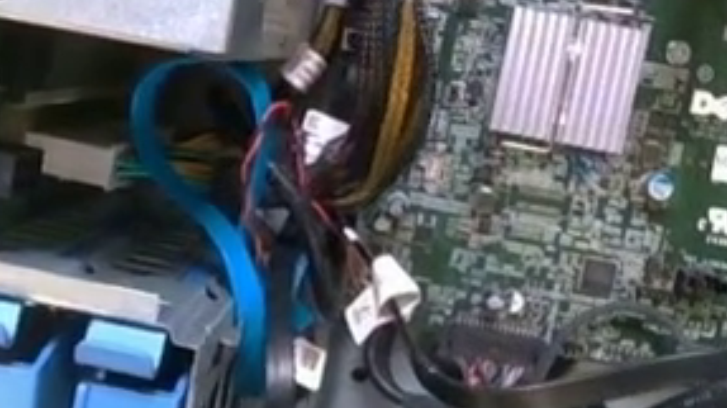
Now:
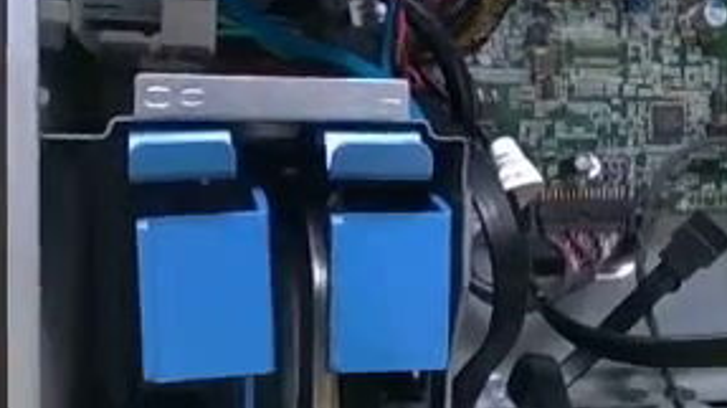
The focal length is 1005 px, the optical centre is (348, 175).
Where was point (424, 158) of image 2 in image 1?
[151, 360]
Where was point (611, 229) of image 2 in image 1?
[517, 363]
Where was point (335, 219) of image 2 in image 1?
[83, 386]
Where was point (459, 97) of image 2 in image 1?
[312, 260]
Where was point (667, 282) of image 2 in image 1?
out of view
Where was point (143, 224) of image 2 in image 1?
out of view
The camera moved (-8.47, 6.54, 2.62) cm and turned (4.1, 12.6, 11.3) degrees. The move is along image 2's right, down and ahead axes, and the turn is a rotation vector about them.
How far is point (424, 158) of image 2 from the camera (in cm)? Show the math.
Match in image 1: (151, 360)
Lens distortion: small
With the camera's turn undone = (151, 360) rotated by (-4.1, -12.6, -11.3) degrees = (-45, 512)
Parallax in x = -45 − 424 = -469 px
Pixels from centre = -45 − 348 = -393 px
Depth = (focal length × move right − pixels from centre × move ahead) / parallax = (1005 × (-8.47) − (-393) × 2.62) / (-469) = (-8512.35 − (-1029.66)) / (-469) = -7482.69 / (-469) = 16.0 cm
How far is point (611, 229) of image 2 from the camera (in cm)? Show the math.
Match in image 1: (517, 363)
Lens distortion: small
With the camera's turn undone = (517, 363) rotated by (-4.1, -12.6, -11.3) degrees = (337, 419)
Parallax in x = 337 − 611 = -274 px
Pixels from centre = 337 − 348 = -11 px
Depth = (focal length × move right − pixels from centre × move ahead) / parallax = (1005 × (-8.47) − (-11) × 2.62) / (-274) = (-8512.35 − (-28.82)) / (-274) = -8483.53 / (-274) = 31.0 cm
